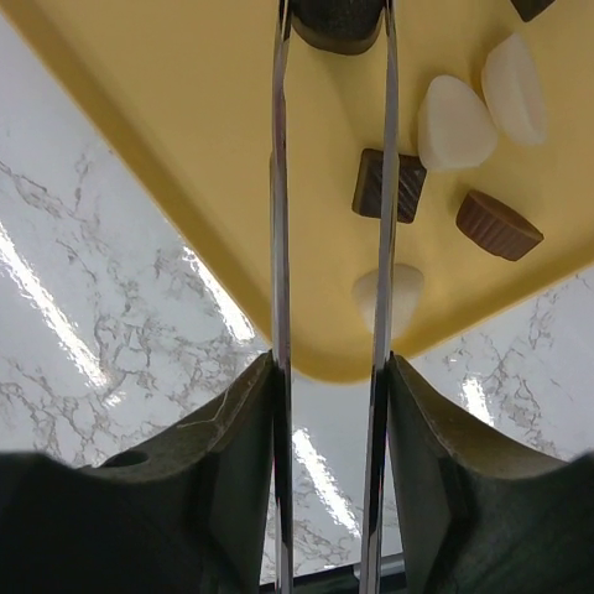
fingertips—the yellow tray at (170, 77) distance in inches? Use a full sentence. Right now, the yellow tray is 5.1 inches from the gripper tips.
